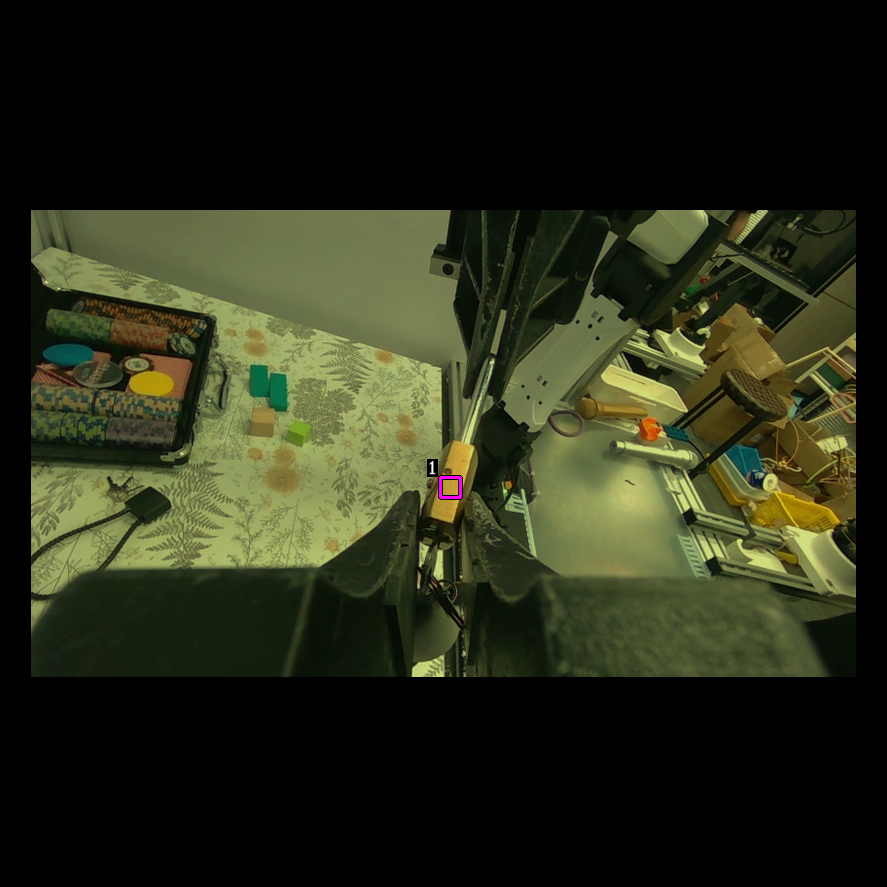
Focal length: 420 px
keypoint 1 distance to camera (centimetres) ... 12
